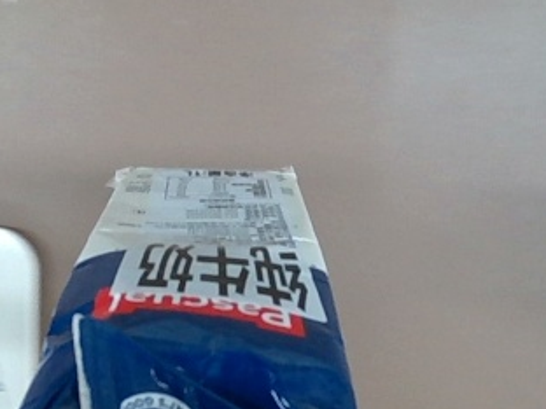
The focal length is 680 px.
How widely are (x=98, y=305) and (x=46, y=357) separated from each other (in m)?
0.016

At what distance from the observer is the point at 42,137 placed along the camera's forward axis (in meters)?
0.530

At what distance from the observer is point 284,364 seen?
0.408ft

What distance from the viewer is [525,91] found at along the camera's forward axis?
18.73 inches

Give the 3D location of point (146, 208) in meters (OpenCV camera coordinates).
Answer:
(-0.040, 0.002, 0.213)

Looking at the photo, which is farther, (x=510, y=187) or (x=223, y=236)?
(x=510, y=187)

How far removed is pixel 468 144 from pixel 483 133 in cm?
1.2

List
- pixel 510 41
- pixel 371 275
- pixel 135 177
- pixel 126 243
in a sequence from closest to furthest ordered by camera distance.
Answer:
pixel 126 243
pixel 135 177
pixel 510 41
pixel 371 275

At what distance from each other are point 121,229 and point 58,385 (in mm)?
76

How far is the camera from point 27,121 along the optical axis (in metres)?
0.530

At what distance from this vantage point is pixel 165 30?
1.661ft

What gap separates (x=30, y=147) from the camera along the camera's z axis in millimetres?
533

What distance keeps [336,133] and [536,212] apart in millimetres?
150

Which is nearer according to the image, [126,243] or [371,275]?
[126,243]

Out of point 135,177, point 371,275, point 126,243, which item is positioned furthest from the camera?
point 371,275

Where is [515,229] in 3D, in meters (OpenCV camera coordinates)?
(0.171, 0.019, 0.488)

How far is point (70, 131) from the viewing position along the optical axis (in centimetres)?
52.7

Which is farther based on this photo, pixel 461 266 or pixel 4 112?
pixel 4 112

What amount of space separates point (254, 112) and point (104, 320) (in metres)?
0.385

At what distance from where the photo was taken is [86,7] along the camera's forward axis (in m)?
0.512

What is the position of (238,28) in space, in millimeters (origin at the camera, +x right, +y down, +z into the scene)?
(-25, -124, 498)

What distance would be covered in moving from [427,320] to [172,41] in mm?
280

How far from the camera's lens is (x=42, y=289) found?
54.8 cm
